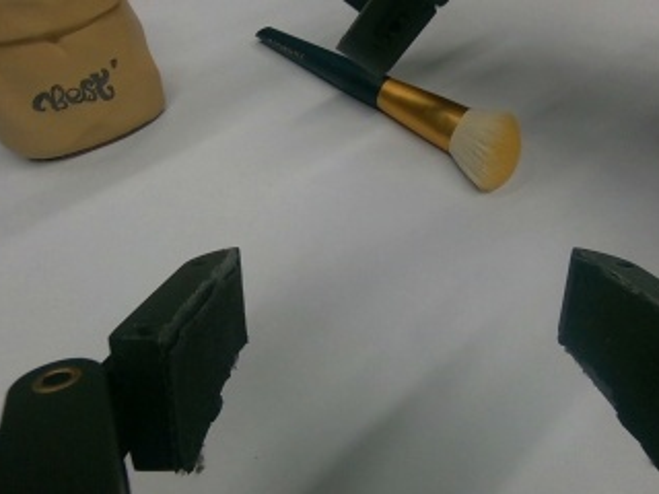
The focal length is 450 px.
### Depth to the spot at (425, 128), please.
22.0 centimeters

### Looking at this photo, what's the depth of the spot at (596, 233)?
19.1 centimeters

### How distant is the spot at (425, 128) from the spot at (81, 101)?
15.9 centimeters

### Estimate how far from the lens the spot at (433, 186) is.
21.0 centimeters

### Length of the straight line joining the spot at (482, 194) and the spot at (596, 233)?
5.3 centimeters

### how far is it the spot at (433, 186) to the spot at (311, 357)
9.9 centimeters

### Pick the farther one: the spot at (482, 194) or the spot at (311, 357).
The spot at (482, 194)

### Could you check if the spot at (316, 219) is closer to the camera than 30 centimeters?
Yes

